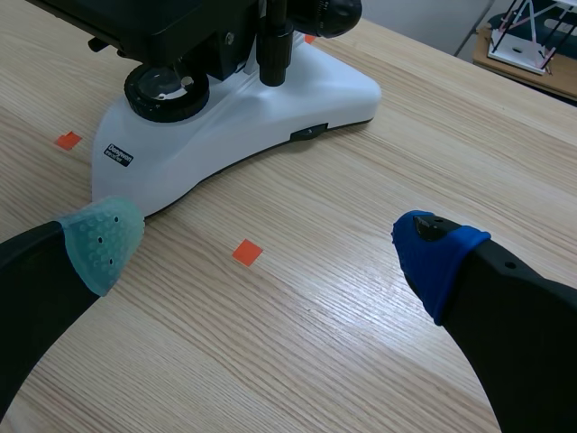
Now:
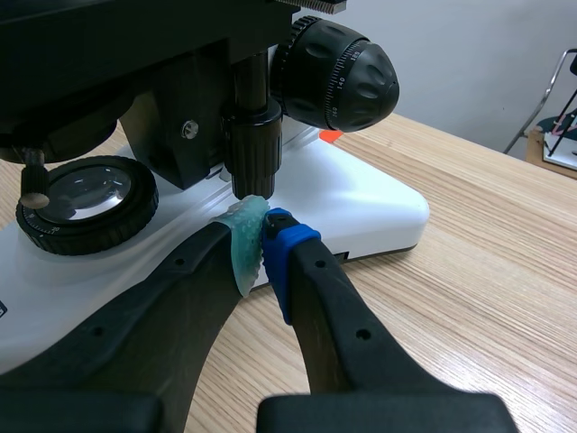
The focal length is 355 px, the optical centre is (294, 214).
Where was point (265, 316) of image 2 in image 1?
[276, 166]
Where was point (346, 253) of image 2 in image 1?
[326, 124]
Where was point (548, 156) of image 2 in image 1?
[492, 52]
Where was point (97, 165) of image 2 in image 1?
[166, 65]
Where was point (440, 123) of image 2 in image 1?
[401, 19]
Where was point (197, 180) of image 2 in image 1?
[230, 74]
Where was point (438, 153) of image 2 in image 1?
[391, 52]
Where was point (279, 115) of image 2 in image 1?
[292, 29]
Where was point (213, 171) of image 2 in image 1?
[239, 67]
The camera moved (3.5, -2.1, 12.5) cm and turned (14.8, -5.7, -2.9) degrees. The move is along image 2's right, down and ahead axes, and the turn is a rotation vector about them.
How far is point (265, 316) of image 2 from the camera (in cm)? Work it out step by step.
In image 1: (276, 166)
Lens distortion: small
With the camera's turn undone = (276, 166) rotated by (-14.8, 5.7, 2.9) degrees = (312, 258)
Parallax in y = 258 - 316 = -58 px
Pixels from centre = 258 - 214 = 44 px
Depth = (focal length * move down - pixels from centre * move ahead) / parallax = (355 * (-2.1) - 44 * 12.5) / (-58) = (-745.5 - 550) / (-58) = -1295.5 / (-58) = 22.3 cm
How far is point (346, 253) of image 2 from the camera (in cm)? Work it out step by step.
In image 1: (326, 124)
Lens distortion: small
With the camera's turn undone = (326, 124) rotated by (-14.8, 5.7, 2.9) degrees = (363, 220)
Parallax in y = 220 - 253 = -33 px
Pixels from centre = 220 - 214 = 6 px
Depth = (focal length * move down - pixels from centre * move ahead) / parallax = (355 * (-2.1) - 6 * 12.5) / (-33) = (-745.5 - 75) / (-33) = -820.5 / (-33) = 24.9 cm
